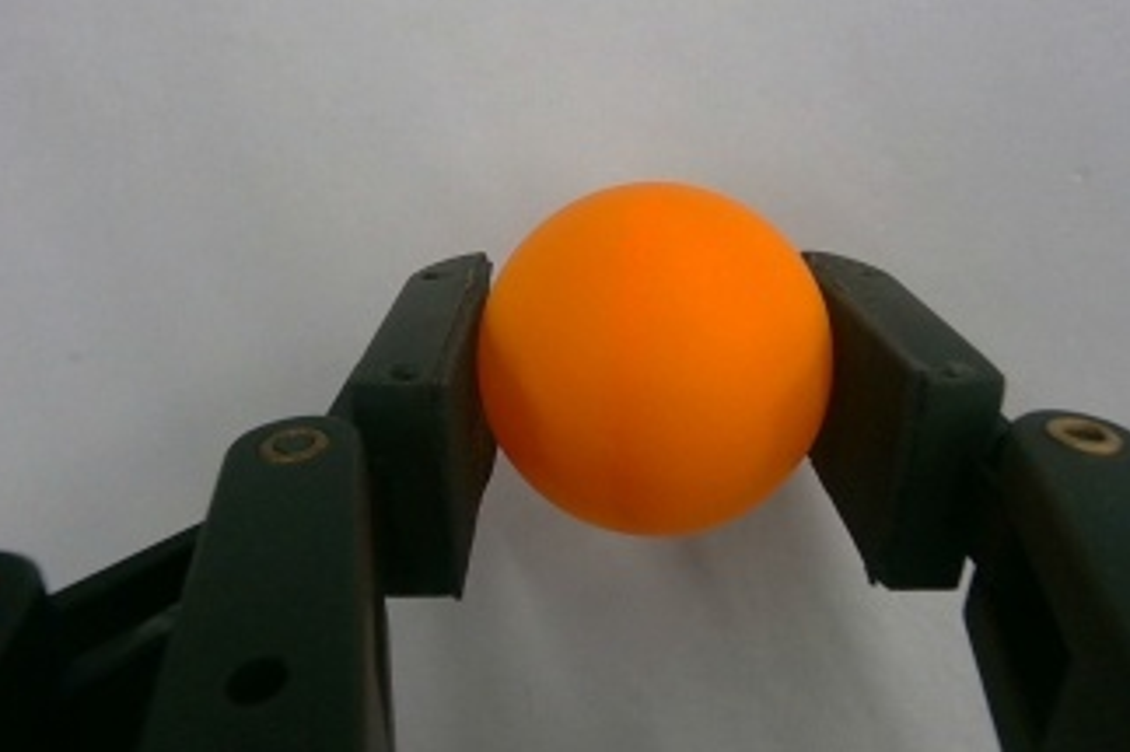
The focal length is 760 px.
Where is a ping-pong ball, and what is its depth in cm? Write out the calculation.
Location: (655, 348)
Opposite edges: (531, 234), (779, 481)
Size in the image = √((779 − 531)² + (481 − 234)²) = 350 px
Real size ≈ 4.2 cm
Depth = focal length × real size ÷ size in the image = 760 × 4.2 ÷ 350 = 9.1 cm
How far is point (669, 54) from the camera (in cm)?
13.0
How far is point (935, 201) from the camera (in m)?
0.125
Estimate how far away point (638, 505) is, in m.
0.088
